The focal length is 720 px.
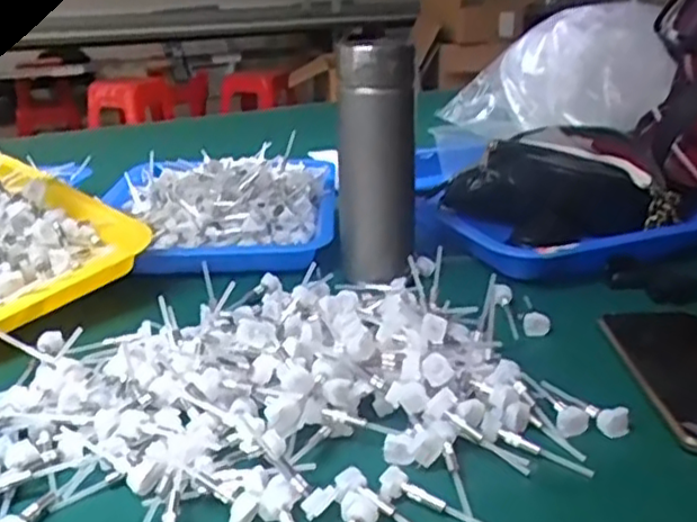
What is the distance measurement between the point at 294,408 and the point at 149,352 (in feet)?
0.42

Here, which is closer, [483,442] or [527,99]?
[483,442]

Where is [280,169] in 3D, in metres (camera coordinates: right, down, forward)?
(-0.079, -0.107, 0.841)

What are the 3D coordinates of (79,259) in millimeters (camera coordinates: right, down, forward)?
(-223, -1, 598)

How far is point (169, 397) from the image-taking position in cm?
44.6

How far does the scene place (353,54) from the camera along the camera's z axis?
22.56 inches

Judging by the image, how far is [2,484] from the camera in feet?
1.28

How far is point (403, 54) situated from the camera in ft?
1.92

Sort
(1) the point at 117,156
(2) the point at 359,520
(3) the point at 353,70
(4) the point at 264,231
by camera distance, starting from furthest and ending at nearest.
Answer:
(1) the point at 117,156 → (4) the point at 264,231 → (3) the point at 353,70 → (2) the point at 359,520

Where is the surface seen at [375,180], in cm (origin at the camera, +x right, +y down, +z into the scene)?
(2.3, -6.8, 61.3)

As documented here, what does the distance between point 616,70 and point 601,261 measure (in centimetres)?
31.5

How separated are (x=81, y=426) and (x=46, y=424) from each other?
22 mm

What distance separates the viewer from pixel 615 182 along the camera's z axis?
0.65 meters

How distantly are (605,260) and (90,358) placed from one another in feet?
1.38

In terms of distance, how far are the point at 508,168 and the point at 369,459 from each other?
14.26 inches

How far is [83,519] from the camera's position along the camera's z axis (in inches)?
14.90

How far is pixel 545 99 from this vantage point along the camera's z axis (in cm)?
90.7

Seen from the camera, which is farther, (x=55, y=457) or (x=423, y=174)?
(x=423, y=174)

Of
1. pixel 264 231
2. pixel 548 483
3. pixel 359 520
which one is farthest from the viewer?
pixel 264 231

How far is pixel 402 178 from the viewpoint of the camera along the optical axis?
61.3 cm

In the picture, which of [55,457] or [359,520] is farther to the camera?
[55,457]

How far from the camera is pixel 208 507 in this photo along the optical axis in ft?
1.26
